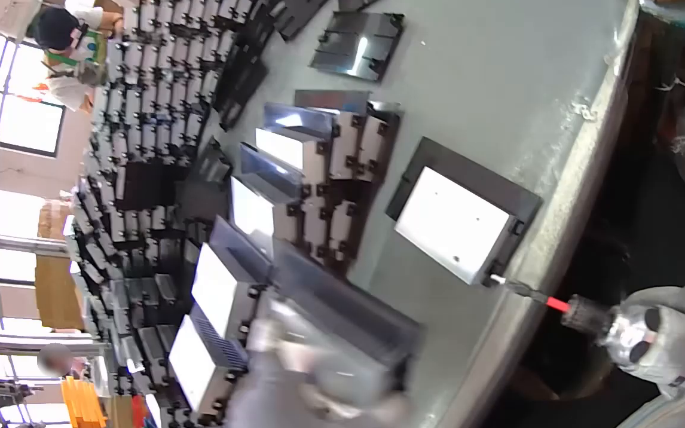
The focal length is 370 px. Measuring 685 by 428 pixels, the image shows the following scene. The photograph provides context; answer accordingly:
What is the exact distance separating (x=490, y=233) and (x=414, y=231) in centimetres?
6.8

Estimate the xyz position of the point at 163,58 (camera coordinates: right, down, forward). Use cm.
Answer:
(-33.8, -26.3, 56.4)

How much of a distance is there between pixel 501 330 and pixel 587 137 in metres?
0.182

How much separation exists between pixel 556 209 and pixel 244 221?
0.947ft

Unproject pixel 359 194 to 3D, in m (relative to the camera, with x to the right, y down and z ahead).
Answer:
(0.017, -0.019, 0.374)

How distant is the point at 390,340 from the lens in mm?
202

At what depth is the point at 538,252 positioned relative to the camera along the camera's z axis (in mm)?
266

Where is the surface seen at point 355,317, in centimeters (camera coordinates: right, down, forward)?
(0.6, 6.1, 21.3)

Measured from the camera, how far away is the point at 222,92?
2.075 feet

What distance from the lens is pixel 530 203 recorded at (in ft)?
0.860

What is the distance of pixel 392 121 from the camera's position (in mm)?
359

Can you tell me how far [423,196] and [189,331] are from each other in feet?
0.891

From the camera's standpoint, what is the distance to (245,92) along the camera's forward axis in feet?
1.877

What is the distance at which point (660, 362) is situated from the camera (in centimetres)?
11.9

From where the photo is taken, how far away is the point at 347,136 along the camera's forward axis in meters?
0.331

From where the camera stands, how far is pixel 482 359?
0.962ft
